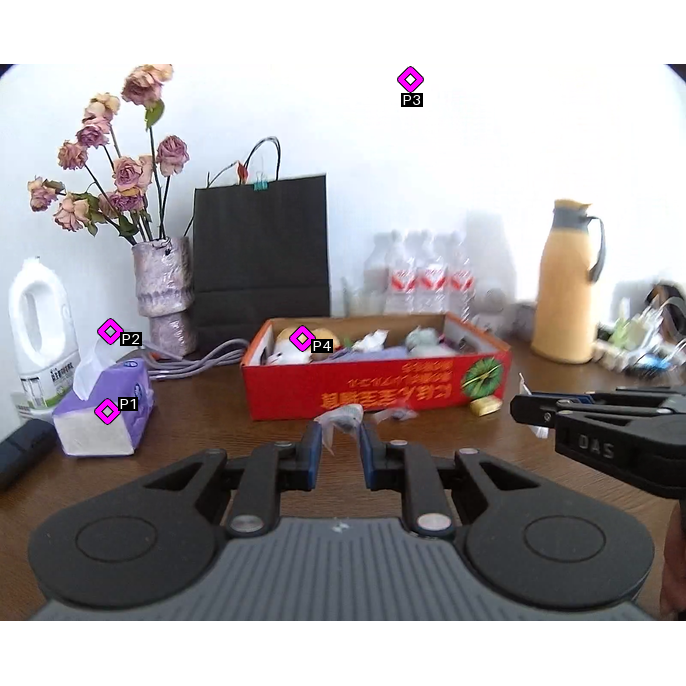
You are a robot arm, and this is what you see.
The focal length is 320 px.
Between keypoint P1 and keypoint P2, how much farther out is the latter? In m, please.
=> 0.053 m
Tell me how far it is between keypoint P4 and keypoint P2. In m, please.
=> 0.293 m
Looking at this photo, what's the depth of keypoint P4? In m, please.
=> 0.509 m
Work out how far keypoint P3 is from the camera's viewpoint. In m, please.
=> 0.517 m
